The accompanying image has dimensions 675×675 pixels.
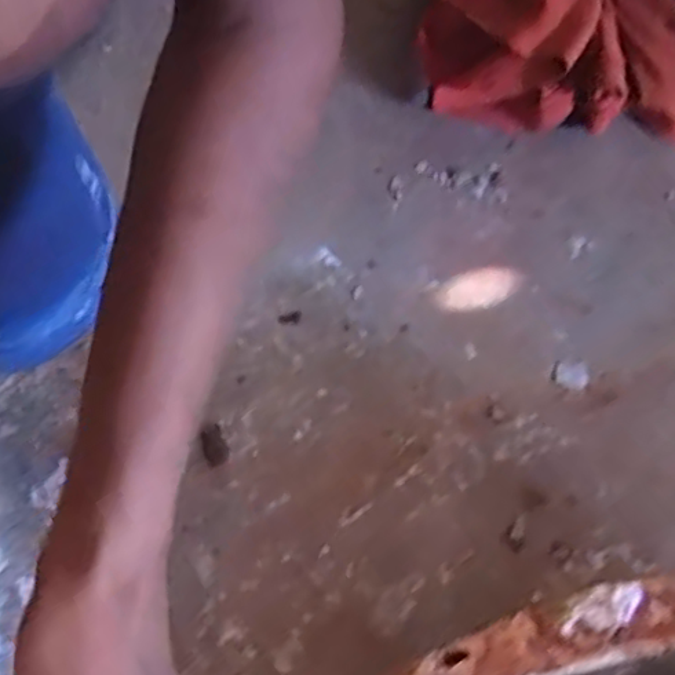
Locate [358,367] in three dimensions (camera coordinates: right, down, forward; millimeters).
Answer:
(13, 18, 495)

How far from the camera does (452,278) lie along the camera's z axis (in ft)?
1.715

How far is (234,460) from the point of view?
46.5 cm

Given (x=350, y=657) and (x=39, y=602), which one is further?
(x=350, y=657)

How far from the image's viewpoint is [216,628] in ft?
1.411

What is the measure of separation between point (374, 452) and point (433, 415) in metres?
0.045

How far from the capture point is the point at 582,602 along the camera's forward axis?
30.6cm

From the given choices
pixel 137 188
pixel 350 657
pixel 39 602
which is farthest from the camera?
pixel 350 657

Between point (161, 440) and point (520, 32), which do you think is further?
point (520, 32)

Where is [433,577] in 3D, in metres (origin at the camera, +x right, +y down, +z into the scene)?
(0.052, 0.132, 0.445)

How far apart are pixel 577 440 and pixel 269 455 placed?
0.182 m

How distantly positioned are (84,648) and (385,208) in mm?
366

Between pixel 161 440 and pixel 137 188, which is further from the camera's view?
pixel 137 188

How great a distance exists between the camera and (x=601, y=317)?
51.9 cm

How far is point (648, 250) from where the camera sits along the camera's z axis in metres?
0.540

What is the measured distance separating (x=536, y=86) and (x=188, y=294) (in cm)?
33.5

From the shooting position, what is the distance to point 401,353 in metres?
0.500

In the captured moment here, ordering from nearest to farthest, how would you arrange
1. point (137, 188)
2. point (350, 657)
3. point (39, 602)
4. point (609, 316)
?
point (39, 602) < point (137, 188) < point (350, 657) < point (609, 316)

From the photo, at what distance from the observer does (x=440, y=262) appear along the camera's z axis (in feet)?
1.725

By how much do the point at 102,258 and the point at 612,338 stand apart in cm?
32.0

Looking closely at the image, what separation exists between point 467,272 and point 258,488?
0.643ft

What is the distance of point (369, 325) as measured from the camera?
49.8 centimetres

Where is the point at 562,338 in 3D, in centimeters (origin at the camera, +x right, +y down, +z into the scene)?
(13.9, 0.0, 50.8)
